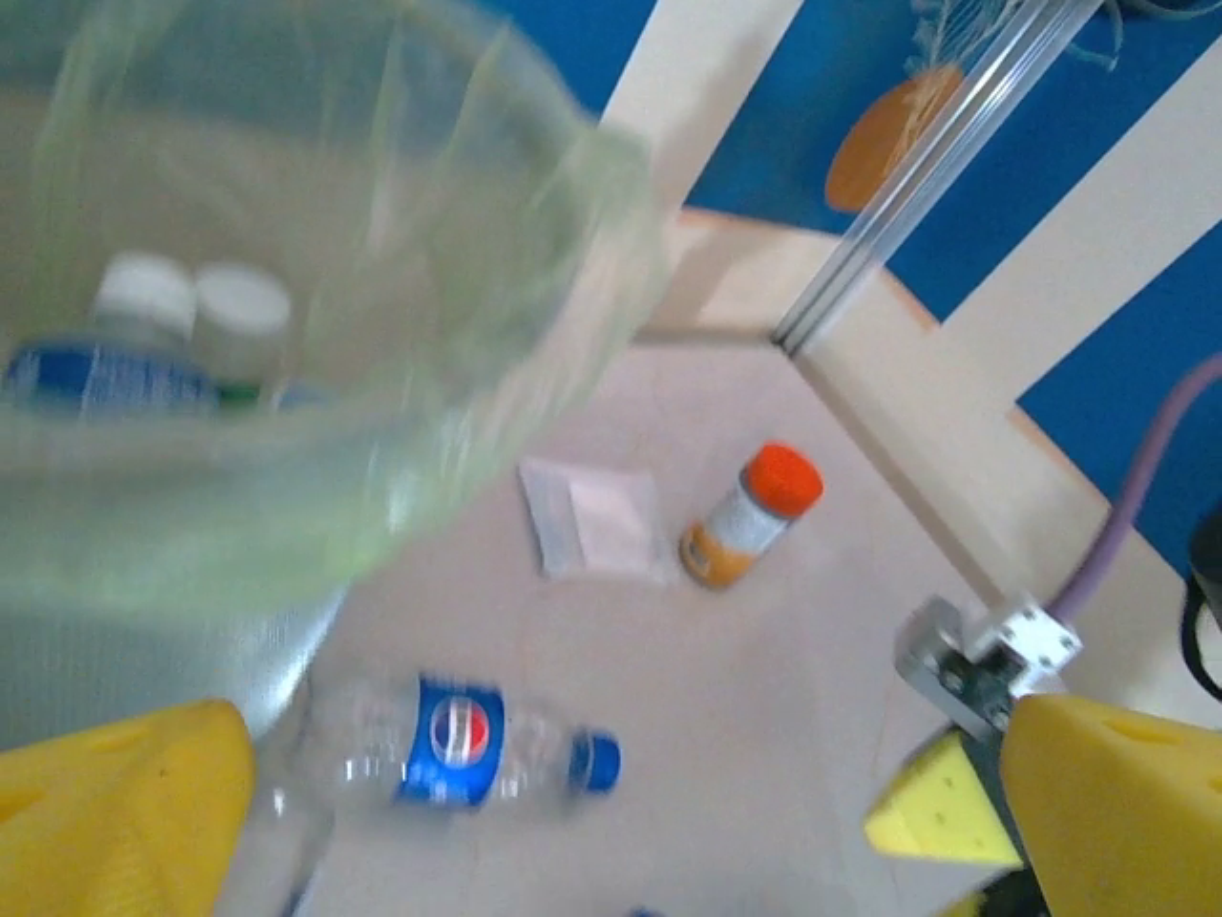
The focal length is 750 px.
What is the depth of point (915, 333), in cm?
81.1
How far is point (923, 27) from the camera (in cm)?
63.6
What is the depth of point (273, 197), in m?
0.294
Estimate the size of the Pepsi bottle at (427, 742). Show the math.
Physical span ≈ 15.3 cm
Endpoints: (298, 742), (615, 742)
Span in pixels = 615 - 298 = 317 px
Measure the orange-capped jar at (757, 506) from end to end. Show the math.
Physical span ≈ 11.7 cm
Endpoints: (690, 574), (805, 459)
Span in pixels = √((805 - 690)² + (574 - 459)²) = 163 px
